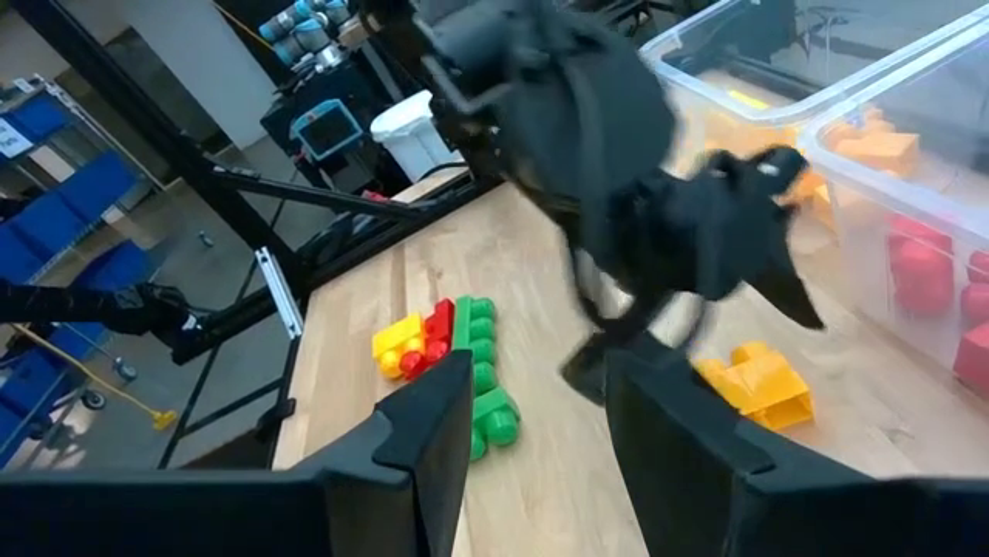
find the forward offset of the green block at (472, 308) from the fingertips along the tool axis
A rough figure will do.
403 mm
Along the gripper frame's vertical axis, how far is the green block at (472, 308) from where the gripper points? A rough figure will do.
163 mm down
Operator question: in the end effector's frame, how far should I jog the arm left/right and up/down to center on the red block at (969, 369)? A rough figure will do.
272 mm right / 97 mm down
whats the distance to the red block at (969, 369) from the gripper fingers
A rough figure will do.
331 mm
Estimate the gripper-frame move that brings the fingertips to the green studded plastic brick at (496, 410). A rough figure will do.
11 mm left / 199 mm down / 267 mm forward
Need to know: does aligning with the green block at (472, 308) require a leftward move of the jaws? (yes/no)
yes
